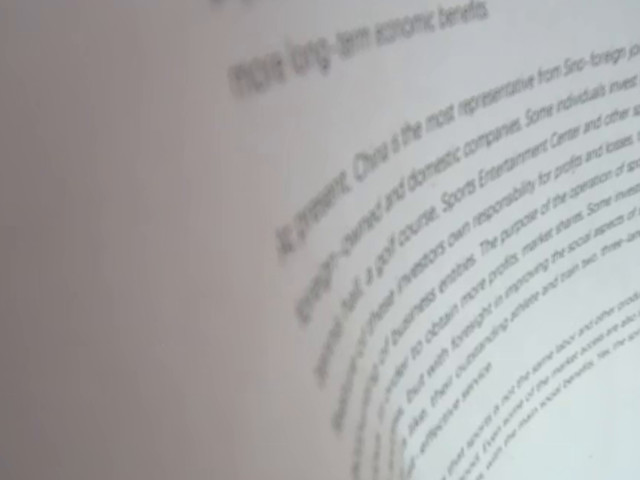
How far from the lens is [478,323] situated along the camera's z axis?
0.094m

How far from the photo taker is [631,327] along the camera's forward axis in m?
0.133

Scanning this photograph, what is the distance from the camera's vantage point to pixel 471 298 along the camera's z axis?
9.0 cm

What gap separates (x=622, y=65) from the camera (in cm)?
9.5

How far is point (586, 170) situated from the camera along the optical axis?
10.2cm

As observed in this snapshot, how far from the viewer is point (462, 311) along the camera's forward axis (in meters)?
0.090

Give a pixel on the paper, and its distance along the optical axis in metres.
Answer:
(541, 309), 0.107 metres

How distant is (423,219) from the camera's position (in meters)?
0.077

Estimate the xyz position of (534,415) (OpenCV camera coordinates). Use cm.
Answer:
(5.4, 4.1, 11.6)

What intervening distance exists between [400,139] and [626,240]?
0.085 metres

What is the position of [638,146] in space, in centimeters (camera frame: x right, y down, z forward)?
(7.5, -2.1, 10.9)

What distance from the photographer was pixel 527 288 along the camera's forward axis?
0.102 metres
